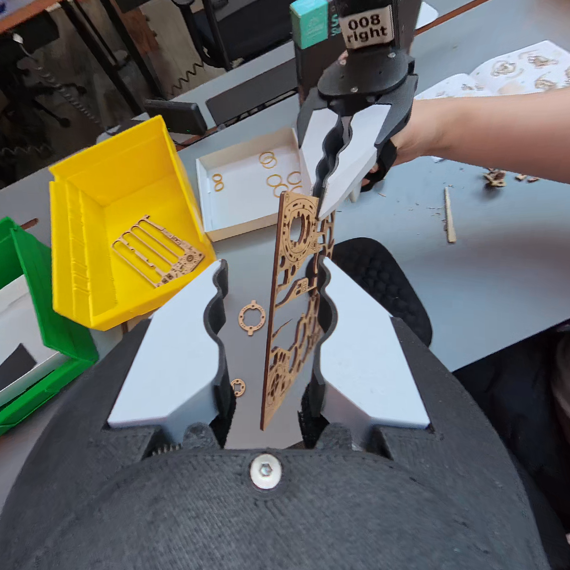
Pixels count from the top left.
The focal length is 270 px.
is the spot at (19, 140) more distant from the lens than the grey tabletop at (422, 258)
Yes
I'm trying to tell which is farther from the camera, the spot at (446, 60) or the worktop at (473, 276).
The spot at (446, 60)
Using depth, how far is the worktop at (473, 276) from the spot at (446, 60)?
44.7 centimeters
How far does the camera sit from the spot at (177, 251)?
45.7 centimeters
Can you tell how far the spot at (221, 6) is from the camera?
107.6 centimeters
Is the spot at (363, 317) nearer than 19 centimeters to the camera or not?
Yes
